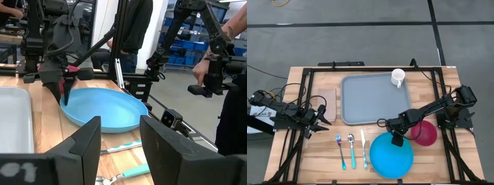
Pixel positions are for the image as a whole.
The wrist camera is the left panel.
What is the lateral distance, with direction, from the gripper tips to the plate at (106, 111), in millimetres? 15 to the left
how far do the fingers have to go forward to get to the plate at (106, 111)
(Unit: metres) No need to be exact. 0.37
